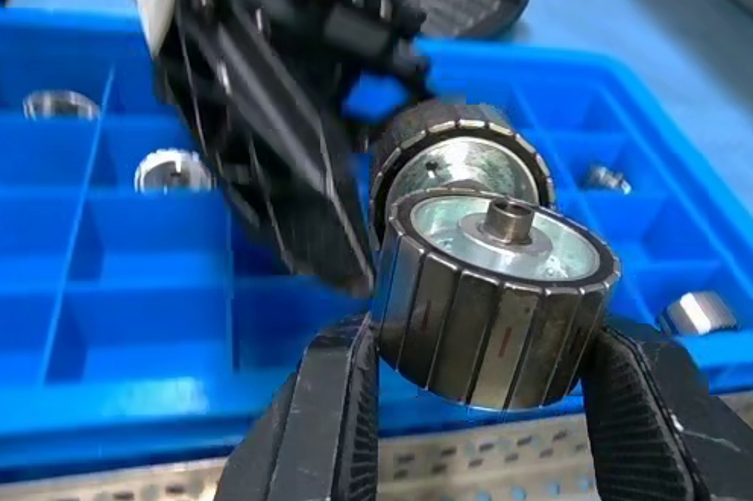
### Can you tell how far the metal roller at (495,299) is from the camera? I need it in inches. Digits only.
3.1

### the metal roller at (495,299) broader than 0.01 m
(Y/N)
Y

